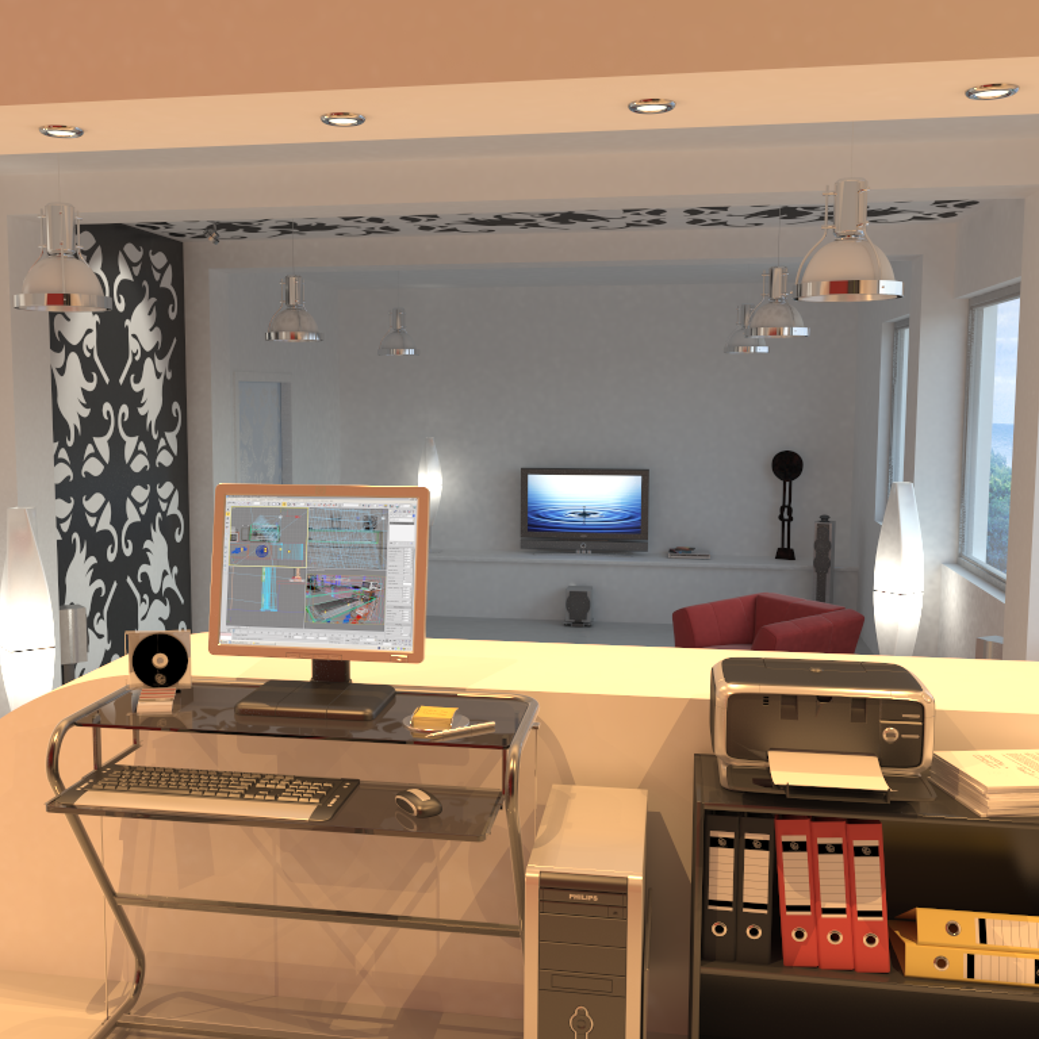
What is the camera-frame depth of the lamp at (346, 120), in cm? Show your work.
Edges: (320, 119), (365, 119)
Actual size across the line of sight ≈ 10.3 cm
Size in pixels = 365 − 320 = 45 px
Focal length ≈ 1200 px
Distance = focal length × actual size ÷ size in pixels = 1200 × 10.3 ÷ 45 = 274.7 cm
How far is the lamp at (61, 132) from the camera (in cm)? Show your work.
Edges: (39, 131), (83, 131)
Actual size across the line of sight ≈ 10.6 cm
Size in pixels = 83 − 39 = 44 px
Distance = focal length × actual size ÷ size in pixels = 1200 × 10.6 ÷ 44 = 289.1 cm
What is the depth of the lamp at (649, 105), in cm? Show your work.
Edges: (628, 106), (674, 106)
Actual size across the line of sight ≈ 10.1 cm
Size in pixels = 674 − 628 = 46 px
Distance = focal length × actual size ÷ size in pixels = 1200 × 10.1 ÷ 46 = 263.5 cm
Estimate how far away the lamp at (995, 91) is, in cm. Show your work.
Edges: (965, 91), (1018, 91)
Actual size across the line of sight ≈ 11.1 cm
Size in pixels = 1018 − 965 = 53 px
Distance = focal length × actual size ÷ size in pixels = 1200 × 11.1 ÷ 53 = 251.3 cm
